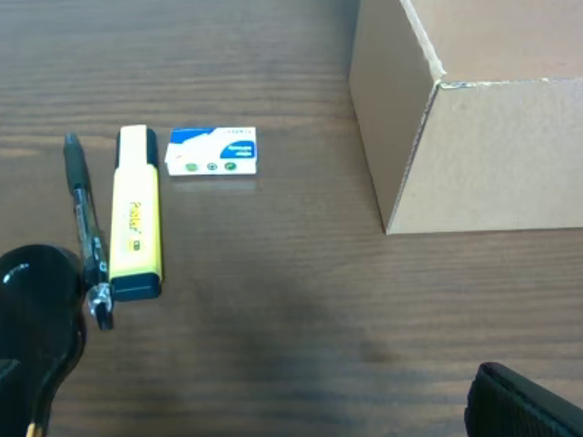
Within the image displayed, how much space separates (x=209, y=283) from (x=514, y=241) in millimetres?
163

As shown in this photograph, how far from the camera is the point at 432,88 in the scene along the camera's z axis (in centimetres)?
19.0

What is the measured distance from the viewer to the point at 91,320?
222 millimetres

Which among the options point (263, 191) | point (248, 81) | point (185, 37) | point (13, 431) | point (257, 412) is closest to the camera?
point (13, 431)

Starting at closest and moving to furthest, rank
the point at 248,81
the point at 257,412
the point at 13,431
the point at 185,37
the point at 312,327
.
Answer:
the point at 13,431, the point at 257,412, the point at 312,327, the point at 248,81, the point at 185,37

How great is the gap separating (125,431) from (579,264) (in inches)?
9.23

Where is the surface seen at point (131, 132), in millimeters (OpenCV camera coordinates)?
(-97, -52, 280)

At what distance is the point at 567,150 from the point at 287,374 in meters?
0.160

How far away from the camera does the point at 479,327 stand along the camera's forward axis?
0.232 metres

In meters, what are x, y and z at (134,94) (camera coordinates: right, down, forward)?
(-0.112, -0.088, 0.329)

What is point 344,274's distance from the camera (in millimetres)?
246

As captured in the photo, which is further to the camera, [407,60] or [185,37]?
[185,37]

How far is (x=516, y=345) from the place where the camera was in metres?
0.228

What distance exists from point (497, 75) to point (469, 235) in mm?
145

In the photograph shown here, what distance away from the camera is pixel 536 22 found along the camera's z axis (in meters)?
0.319

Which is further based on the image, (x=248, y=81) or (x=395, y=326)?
(x=248, y=81)

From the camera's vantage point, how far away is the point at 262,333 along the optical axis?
22.4cm

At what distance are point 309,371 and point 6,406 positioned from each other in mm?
148

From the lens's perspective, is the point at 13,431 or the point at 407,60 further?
the point at 407,60

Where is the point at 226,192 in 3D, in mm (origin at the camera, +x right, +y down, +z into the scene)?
(-38, -15, 276)

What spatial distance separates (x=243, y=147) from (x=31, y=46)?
222 mm

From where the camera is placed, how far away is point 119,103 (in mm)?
323

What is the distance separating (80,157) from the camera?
0.911 feet
